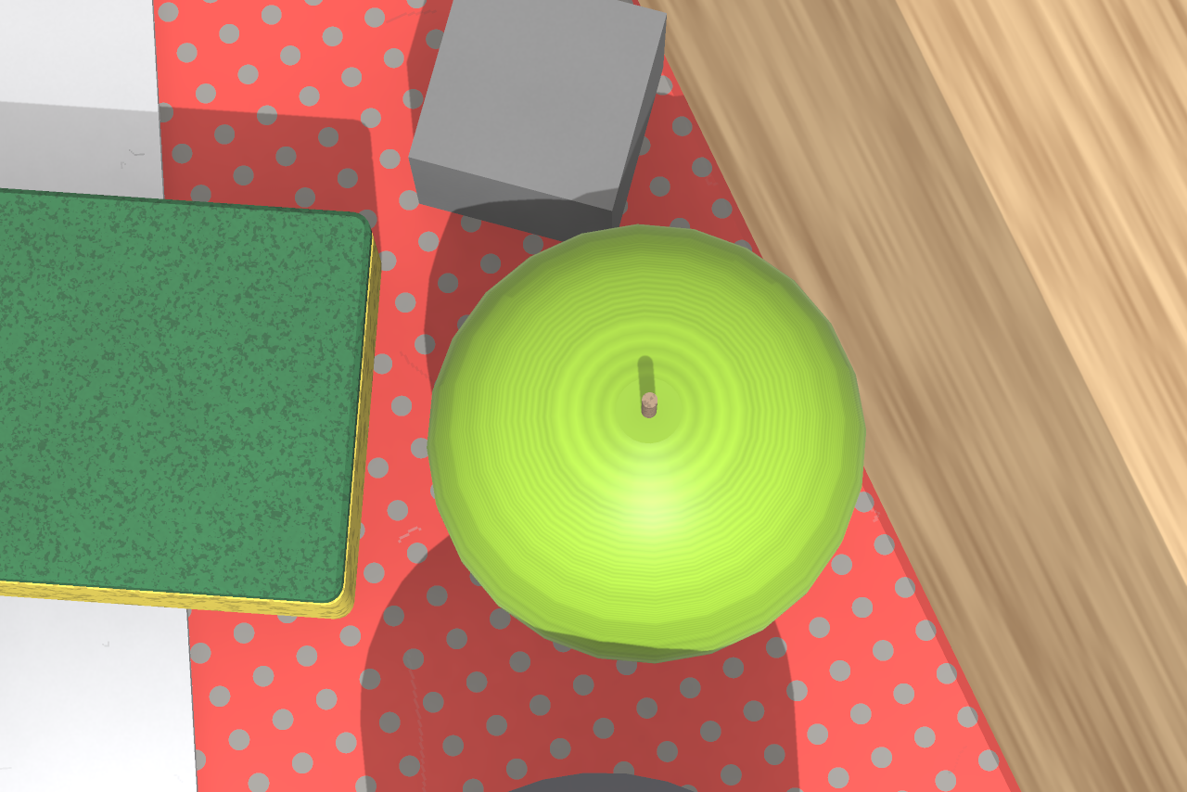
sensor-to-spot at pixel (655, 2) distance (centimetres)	133.6
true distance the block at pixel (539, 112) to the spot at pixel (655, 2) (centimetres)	74.8
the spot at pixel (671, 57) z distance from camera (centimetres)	133.2
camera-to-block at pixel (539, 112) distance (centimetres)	59.6
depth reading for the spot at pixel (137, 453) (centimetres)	58.7
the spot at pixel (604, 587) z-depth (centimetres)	56.1
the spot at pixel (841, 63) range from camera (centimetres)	133.1
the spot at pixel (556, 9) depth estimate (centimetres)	59.9
